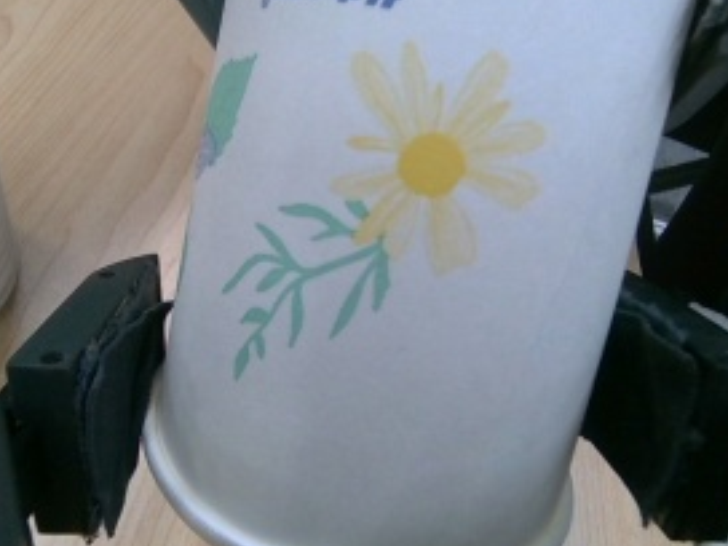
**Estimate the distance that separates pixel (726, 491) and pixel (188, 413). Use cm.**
7.1 cm

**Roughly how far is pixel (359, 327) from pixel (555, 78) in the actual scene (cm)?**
3.4 cm

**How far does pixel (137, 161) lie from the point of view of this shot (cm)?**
25.3 cm

